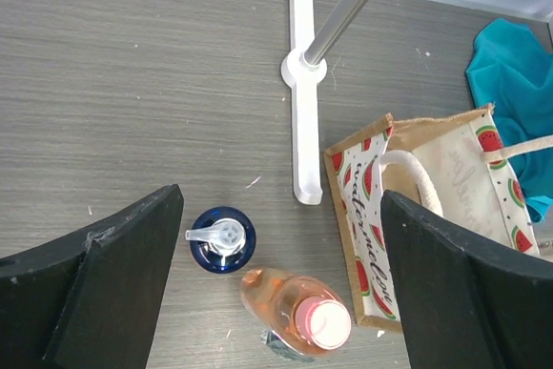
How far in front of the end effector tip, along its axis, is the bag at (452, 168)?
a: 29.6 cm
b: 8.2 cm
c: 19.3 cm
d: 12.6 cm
c
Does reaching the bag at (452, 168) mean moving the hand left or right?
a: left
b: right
b
